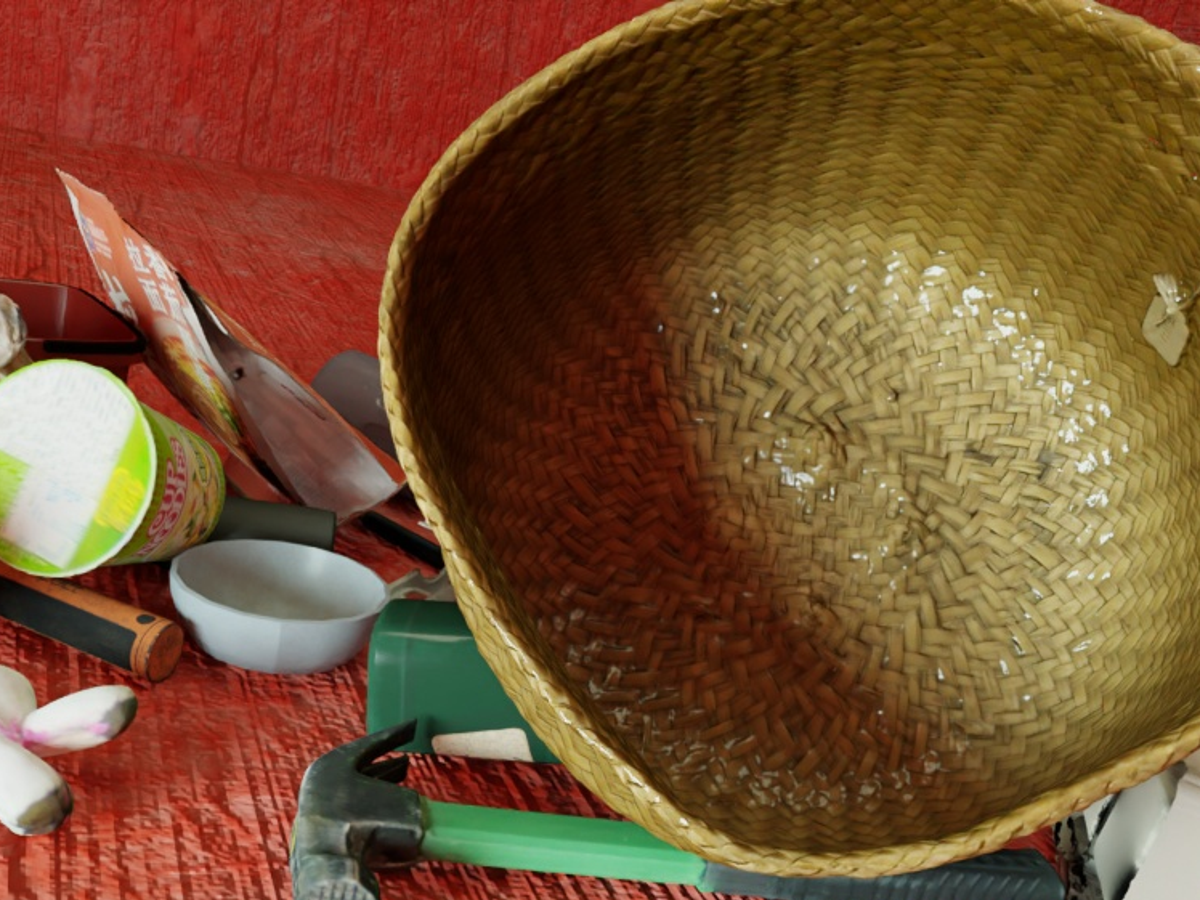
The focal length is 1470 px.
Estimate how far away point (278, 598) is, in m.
0.703
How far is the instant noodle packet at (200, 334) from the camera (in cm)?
84.5
